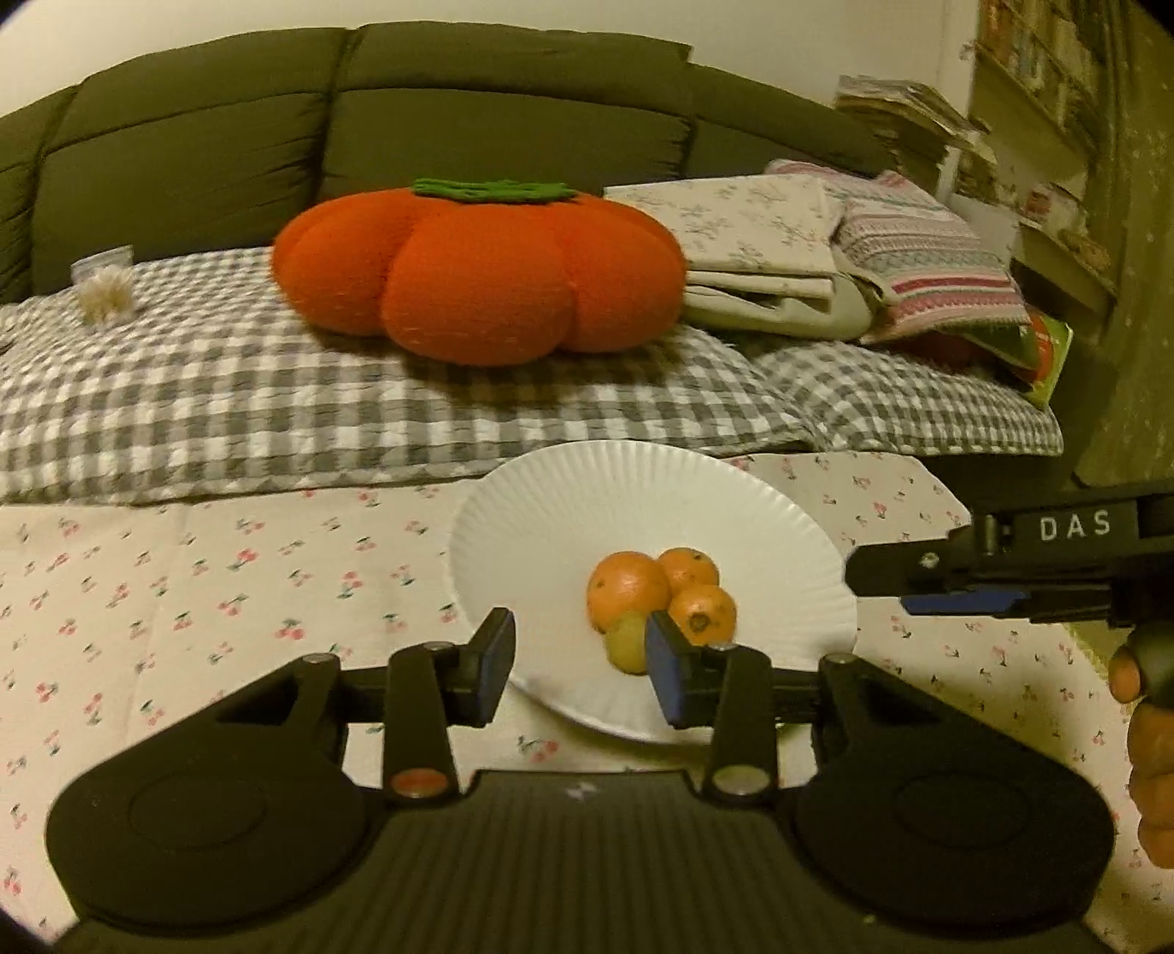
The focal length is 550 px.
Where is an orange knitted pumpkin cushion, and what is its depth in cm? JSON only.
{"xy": [495, 273], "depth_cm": 32.1}
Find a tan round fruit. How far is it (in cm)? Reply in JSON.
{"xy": [625, 581], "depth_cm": 25.1}
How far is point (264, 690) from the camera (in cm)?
7.8
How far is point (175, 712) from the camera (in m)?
0.187
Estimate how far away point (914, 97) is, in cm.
74.6
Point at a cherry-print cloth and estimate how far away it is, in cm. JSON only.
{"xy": [132, 617], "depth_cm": 21.9}
